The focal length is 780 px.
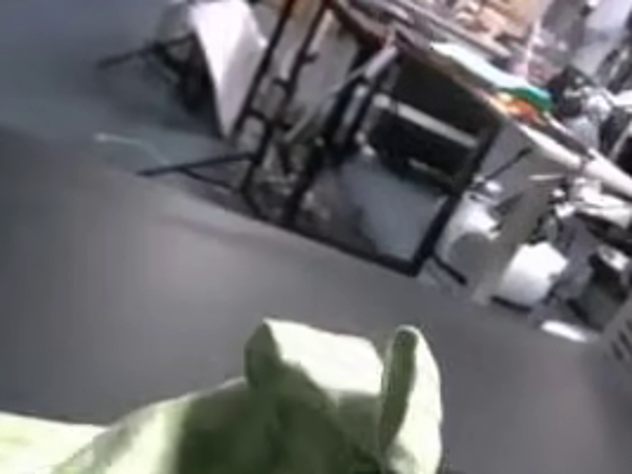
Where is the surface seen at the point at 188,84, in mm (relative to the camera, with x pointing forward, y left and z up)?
(3490, 545, 655)

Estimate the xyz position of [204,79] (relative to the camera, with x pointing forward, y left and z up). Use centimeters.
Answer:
(352.2, 47.8, 68.2)

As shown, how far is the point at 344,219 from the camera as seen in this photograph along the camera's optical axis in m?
3.061

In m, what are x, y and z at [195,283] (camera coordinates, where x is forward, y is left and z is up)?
(0.494, 0.074, -0.030)

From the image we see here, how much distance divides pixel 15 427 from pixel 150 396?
0.076 m

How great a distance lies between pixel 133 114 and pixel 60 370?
2.738 m

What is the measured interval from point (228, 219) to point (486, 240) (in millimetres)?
2431

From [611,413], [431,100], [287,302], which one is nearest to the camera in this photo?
[287,302]

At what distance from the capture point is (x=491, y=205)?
3.271 metres

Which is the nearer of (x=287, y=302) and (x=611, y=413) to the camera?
(x=287, y=302)

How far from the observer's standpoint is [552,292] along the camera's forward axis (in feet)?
10.570

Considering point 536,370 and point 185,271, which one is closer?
point 185,271

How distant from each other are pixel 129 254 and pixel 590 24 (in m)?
2.642

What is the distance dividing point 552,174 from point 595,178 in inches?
3.84

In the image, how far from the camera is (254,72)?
341.2 centimetres

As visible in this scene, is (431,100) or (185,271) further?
(431,100)

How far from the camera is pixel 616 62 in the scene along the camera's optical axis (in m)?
2.810

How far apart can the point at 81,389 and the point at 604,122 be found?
103.63 inches

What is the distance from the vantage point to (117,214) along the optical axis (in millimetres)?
526

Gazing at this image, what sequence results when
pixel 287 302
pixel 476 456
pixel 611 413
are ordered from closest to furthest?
pixel 476 456
pixel 287 302
pixel 611 413

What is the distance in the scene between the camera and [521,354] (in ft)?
2.072

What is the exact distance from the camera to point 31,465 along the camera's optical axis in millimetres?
304

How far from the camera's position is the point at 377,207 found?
11.047 feet
